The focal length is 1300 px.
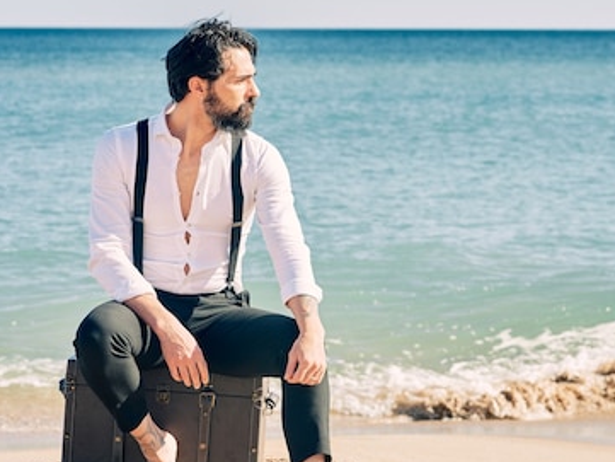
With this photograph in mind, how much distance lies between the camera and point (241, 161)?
3.99 m

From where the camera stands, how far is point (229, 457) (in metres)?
4.10

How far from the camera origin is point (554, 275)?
10148 millimetres

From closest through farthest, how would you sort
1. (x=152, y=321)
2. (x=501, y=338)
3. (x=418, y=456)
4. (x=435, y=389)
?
(x=152, y=321) < (x=418, y=456) < (x=435, y=389) < (x=501, y=338)

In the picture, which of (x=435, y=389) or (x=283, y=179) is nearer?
(x=283, y=179)

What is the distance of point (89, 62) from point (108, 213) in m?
47.2

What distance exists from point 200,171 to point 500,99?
1086 inches

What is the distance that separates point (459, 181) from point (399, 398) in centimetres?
921

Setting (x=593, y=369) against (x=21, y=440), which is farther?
(x=593, y=369)

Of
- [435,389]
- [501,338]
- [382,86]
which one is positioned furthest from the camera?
[382,86]

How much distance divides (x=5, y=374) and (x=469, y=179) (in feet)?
31.3

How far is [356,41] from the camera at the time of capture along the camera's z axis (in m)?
79.3

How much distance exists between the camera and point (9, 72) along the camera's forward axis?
42727mm

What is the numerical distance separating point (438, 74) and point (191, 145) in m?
40.3

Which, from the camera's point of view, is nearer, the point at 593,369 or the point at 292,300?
the point at 292,300

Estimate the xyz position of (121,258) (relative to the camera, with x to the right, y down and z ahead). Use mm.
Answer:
(-551, 81, 3878)

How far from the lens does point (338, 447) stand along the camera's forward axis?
553 centimetres

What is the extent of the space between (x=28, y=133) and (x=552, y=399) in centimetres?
1590

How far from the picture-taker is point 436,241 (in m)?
11.5

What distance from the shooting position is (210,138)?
13.2ft

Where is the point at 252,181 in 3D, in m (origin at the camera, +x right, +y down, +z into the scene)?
(-0.17, -0.15, 4.00)

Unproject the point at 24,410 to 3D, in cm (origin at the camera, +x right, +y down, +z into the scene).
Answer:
(-144, 91, 666)

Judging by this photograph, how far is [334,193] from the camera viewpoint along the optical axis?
14.7 metres
